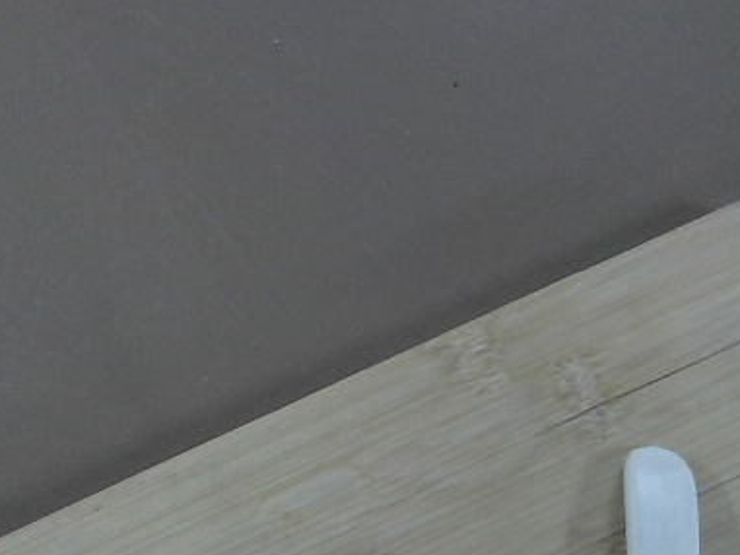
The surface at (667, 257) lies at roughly 10 inches from the camera.
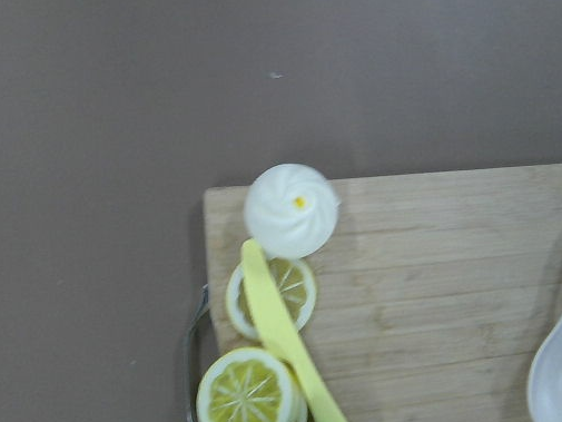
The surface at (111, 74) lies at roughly 14 inches from the camera.
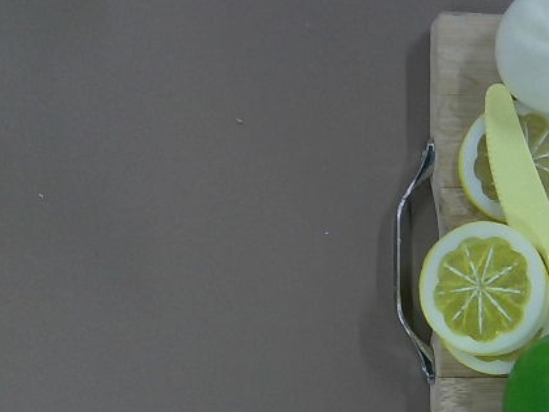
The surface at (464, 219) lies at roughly 11 inches from the camera.
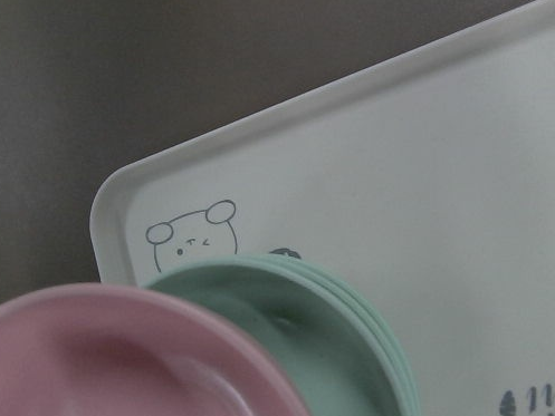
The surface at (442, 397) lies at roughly 10 inches from the camera.
